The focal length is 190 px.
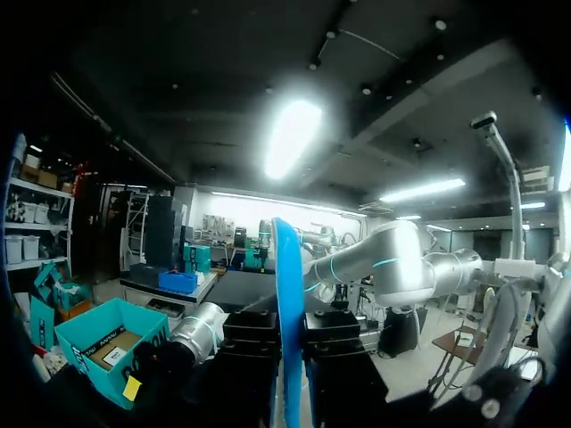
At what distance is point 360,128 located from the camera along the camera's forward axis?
80.86 inches

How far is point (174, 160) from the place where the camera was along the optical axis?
3.20 meters

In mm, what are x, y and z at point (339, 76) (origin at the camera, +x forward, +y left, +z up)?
(1434, -481, 1443)

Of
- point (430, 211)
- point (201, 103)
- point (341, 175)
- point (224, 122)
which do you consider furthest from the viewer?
point (430, 211)

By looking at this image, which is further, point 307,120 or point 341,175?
point 341,175

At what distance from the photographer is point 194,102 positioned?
5.847ft

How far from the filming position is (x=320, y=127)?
226.9cm

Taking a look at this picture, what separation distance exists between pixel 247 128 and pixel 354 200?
11.318 ft

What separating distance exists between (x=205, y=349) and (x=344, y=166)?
11.360 feet

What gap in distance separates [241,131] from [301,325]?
2.81 m

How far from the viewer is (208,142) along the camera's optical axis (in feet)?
8.75

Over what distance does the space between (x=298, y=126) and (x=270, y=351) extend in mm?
2435

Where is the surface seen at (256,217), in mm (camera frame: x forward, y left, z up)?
(4462, 832, 80)

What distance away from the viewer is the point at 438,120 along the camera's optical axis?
1.63m

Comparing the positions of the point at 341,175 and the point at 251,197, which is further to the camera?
the point at 251,197

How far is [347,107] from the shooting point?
1857 mm

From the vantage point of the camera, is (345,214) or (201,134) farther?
(345,214)

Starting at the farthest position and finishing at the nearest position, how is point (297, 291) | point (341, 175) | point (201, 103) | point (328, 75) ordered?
1. point (341, 175)
2. point (201, 103)
3. point (328, 75)
4. point (297, 291)

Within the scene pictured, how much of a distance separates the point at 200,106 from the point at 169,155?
1.66m

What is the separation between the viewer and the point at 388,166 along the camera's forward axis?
119.50 inches

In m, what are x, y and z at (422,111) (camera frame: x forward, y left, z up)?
(1.586, -1.592, 1.331)

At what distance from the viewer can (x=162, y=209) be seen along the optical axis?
62.95 inches

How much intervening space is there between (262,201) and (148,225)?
10.312ft
